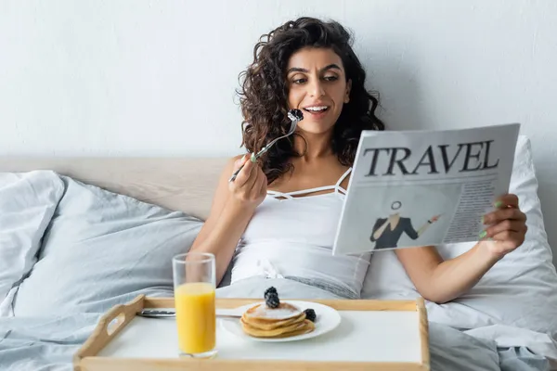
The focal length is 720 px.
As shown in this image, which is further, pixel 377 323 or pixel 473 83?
pixel 473 83

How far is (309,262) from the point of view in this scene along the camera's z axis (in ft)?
5.21

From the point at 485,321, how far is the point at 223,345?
0.67 m

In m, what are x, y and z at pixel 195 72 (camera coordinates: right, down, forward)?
(-0.23, -0.31, 1.96)

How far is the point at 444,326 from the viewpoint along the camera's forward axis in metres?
1.30

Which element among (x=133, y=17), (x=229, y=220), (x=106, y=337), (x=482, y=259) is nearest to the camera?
(x=106, y=337)

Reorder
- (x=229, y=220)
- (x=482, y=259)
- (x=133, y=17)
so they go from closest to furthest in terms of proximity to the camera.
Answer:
(x=482, y=259), (x=229, y=220), (x=133, y=17)

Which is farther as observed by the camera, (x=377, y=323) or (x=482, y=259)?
(x=482, y=259)

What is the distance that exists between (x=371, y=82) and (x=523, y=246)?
0.58m

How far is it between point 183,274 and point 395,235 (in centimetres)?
33

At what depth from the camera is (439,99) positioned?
1.89 m

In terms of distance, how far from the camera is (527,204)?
5.63 ft

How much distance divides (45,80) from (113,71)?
200mm

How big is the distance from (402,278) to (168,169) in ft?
2.29

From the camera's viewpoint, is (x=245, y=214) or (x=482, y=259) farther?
(x=245, y=214)

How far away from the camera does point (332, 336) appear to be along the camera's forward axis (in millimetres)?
1082

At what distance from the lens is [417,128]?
1.93 m

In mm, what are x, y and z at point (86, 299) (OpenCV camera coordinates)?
(-433, 257, 1627)

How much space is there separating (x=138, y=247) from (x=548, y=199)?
3.49 ft

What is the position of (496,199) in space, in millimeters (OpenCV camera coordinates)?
(352, 23, 1165)

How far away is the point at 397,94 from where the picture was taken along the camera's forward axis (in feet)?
6.27

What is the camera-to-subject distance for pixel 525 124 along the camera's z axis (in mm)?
1871

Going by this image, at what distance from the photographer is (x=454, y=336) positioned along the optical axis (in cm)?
127
